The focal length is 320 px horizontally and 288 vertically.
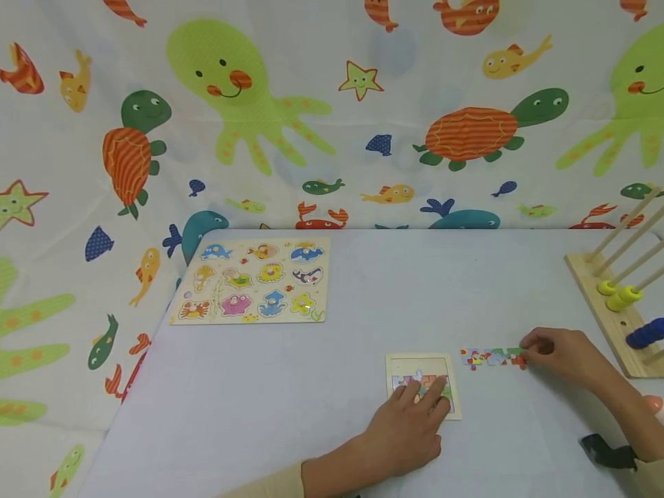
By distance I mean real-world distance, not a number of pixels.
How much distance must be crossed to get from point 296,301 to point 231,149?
335 millimetres

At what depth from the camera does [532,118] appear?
48.6cm

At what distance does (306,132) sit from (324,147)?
0.04 meters

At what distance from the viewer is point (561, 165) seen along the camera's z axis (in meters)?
0.55

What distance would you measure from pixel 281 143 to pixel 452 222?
408 millimetres

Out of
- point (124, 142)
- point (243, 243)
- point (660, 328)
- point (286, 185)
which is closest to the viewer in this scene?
point (660, 328)

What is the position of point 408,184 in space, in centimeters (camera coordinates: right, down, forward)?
(14.9, -14.0, 62.2)

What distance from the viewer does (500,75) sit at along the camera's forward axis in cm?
43.7

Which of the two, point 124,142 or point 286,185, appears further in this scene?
point 286,185

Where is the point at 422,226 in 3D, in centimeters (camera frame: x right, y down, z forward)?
(21.0, -5.8, 73.1)

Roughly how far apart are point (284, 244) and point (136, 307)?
298 mm

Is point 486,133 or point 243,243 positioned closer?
point 486,133

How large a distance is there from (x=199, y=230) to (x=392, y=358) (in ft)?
1.73

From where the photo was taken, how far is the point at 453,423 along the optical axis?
1.541ft

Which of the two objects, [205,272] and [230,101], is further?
[205,272]

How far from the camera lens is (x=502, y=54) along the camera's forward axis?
419 mm

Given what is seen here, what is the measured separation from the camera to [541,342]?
486 mm

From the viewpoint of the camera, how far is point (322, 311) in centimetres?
60.8

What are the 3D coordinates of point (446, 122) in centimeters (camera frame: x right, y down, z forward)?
(18.3, -22.5, 50.4)

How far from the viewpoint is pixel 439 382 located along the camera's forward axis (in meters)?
0.49

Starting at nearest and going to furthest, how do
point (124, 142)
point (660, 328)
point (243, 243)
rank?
point (660, 328), point (124, 142), point (243, 243)

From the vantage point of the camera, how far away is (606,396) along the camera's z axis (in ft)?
1.30

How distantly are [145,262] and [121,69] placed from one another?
32.4cm
